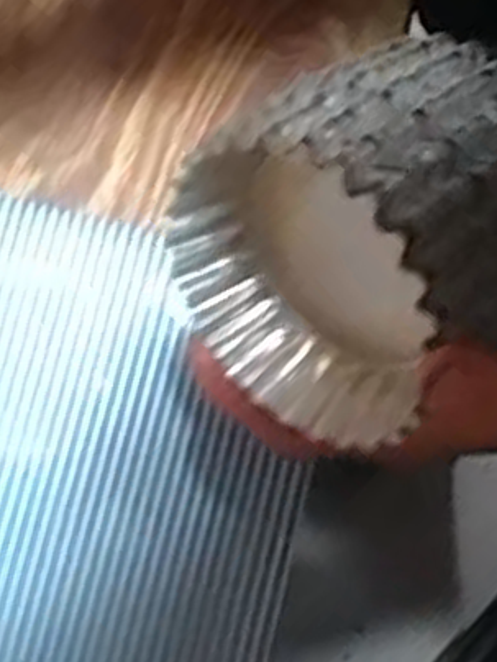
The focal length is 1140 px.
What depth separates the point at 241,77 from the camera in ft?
1.69

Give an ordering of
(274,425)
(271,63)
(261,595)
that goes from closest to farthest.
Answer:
(274,425) < (261,595) < (271,63)

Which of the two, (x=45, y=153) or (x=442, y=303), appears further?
(x=45, y=153)

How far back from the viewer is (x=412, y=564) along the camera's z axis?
3.747 feet

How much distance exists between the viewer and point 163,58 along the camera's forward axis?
0.51m

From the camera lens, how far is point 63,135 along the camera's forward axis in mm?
504

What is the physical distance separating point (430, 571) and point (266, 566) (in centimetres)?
71.6

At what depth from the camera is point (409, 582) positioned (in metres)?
1.14

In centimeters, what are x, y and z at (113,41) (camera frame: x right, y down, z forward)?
(-6.1, -13.1, 51.4)

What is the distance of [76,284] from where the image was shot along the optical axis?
0.47 metres

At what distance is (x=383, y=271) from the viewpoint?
1.109 ft

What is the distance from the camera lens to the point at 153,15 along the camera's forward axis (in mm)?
517

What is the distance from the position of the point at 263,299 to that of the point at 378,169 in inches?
3.48

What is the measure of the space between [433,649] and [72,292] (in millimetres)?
802

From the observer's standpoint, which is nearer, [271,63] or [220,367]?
[220,367]

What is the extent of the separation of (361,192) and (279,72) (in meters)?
0.24

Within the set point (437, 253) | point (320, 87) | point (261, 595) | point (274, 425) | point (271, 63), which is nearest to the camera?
point (437, 253)

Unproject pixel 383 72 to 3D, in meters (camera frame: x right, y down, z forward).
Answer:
(0.039, -0.075, 0.333)

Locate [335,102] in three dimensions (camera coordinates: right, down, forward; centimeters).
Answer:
(2.4, -6.4, 32.0)

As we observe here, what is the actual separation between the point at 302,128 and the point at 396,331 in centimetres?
7.4

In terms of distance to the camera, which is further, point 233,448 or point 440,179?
point 233,448

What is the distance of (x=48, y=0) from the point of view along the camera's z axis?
0.52 m

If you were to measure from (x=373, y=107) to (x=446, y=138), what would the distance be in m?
0.02
